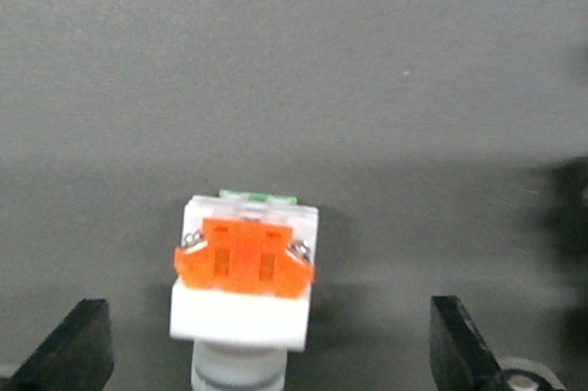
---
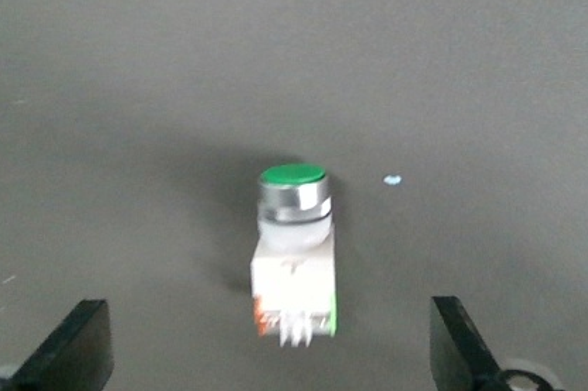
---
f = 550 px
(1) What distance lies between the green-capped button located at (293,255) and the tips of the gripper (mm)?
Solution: about 45 mm
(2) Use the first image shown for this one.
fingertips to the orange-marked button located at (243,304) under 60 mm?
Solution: yes
